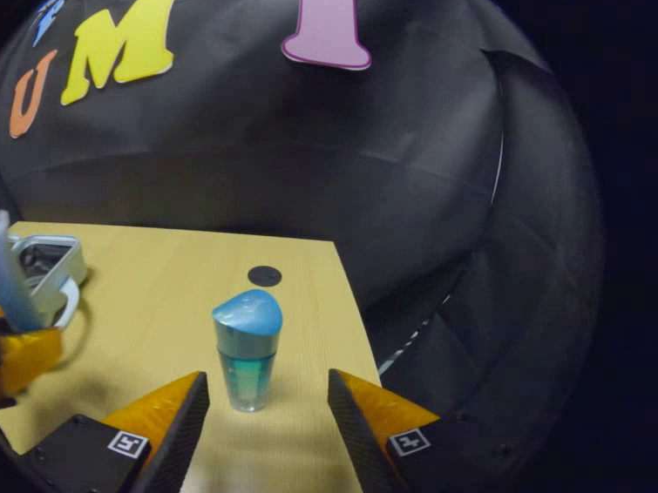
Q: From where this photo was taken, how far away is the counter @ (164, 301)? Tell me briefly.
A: About 29.4 cm.
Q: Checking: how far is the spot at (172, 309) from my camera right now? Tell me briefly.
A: 28.7 cm.
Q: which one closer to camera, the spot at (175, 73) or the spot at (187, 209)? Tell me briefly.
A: The nearer one is the spot at (175, 73).
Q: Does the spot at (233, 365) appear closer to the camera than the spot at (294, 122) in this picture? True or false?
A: true
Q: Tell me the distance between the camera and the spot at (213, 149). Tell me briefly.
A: Somewhere near 37.7 cm.
